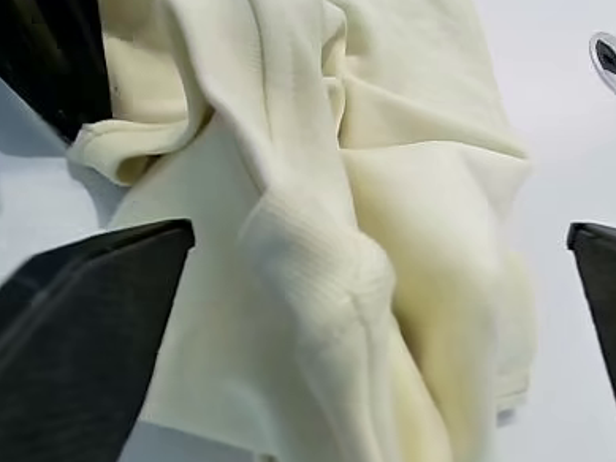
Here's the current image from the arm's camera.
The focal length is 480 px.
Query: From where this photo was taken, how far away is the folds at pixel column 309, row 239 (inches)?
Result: ~3.5 inches
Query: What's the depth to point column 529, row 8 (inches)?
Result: ~12.0 inches
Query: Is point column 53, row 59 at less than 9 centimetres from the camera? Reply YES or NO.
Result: NO
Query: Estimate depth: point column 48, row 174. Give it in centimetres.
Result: ~16.4 centimetres
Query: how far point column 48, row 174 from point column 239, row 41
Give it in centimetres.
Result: ~8.6 centimetres
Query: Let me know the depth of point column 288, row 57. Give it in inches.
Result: ~4.6 inches
